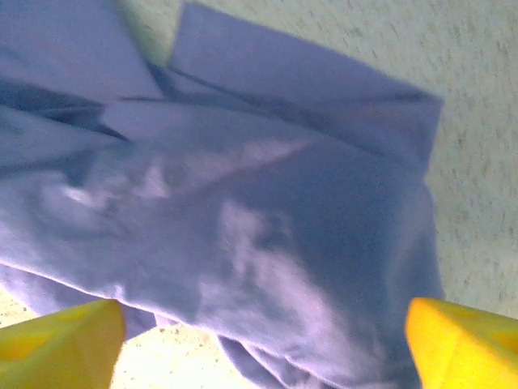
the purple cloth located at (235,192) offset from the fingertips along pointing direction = 92 millimeters
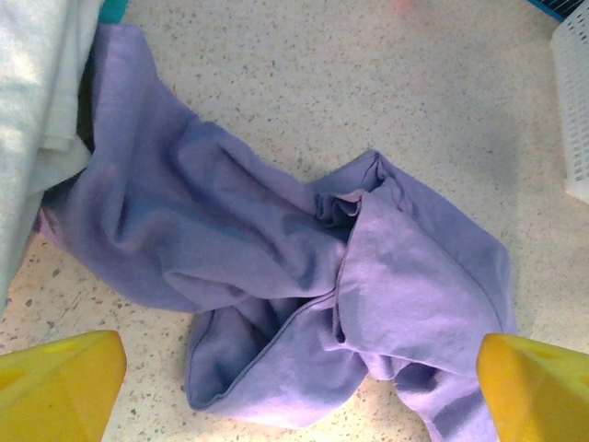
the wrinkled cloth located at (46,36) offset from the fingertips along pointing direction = 101 millimeters
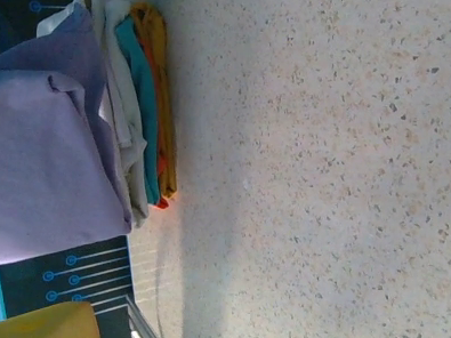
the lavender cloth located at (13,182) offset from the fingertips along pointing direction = 238 millimeters
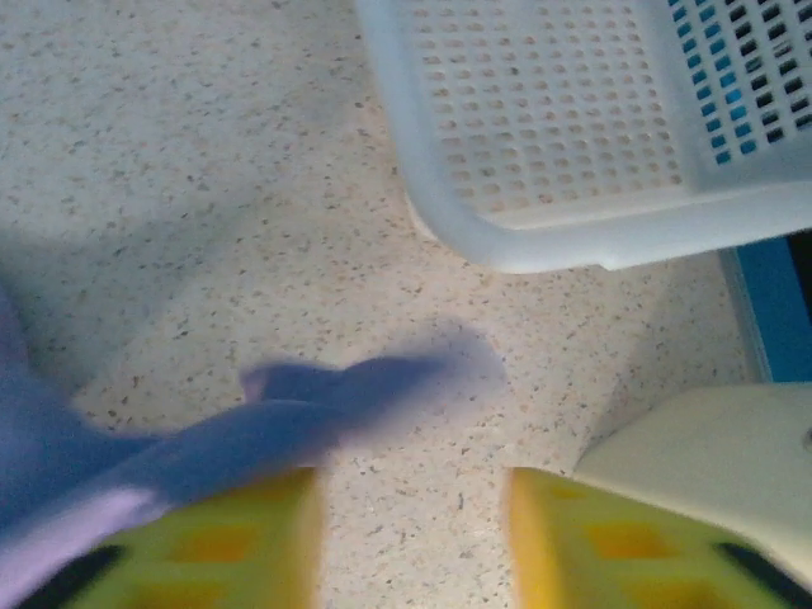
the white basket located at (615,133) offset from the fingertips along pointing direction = 241 millimeters
